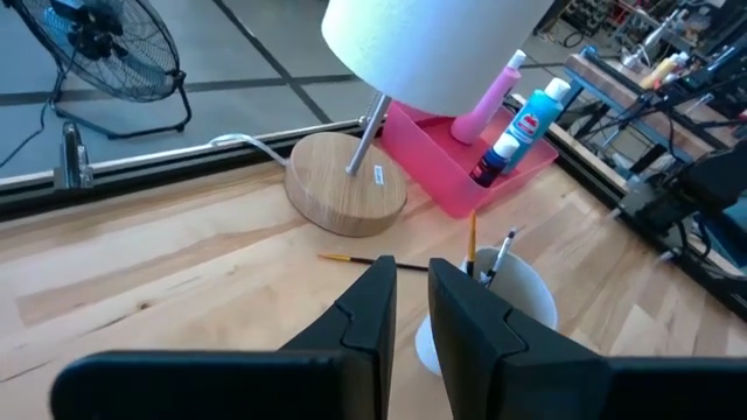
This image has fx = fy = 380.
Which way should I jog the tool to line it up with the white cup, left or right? Confirmed: right.
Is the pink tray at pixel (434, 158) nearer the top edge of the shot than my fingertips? Yes.
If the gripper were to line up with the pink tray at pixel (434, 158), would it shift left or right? From what I can see, right.
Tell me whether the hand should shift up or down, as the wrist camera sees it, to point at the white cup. Direction: down.
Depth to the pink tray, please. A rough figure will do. The pink tray sits about 491 mm away.
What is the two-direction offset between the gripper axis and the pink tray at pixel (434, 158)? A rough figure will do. It's 65 mm right and 45 mm down in the gripper's frame.
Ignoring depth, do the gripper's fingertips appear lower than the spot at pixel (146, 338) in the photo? No.
